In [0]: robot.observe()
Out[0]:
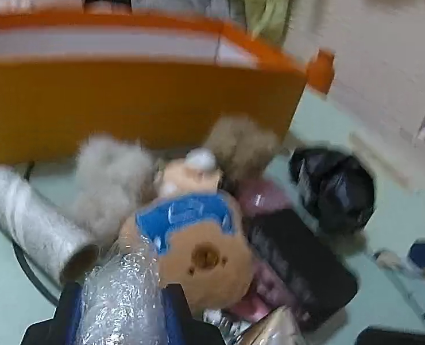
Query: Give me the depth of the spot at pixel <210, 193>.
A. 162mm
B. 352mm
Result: A. 162mm
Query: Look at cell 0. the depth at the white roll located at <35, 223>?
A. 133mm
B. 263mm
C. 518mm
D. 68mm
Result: A. 133mm
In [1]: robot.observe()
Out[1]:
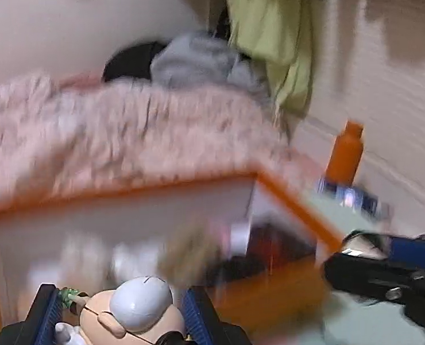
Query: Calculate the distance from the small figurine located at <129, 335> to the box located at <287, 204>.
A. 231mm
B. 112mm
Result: A. 231mm
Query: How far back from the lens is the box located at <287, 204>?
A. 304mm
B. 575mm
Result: A. 304mm
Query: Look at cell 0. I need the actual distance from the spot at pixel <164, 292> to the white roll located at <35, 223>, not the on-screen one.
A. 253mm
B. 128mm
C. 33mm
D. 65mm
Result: D. 65mm
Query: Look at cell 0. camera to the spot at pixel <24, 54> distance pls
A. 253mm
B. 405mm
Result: A. 253mm
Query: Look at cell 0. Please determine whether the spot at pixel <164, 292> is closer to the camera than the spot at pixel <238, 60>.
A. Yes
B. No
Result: A. Yes
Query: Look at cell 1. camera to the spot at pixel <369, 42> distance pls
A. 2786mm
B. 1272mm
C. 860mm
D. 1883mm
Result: C. 860mm
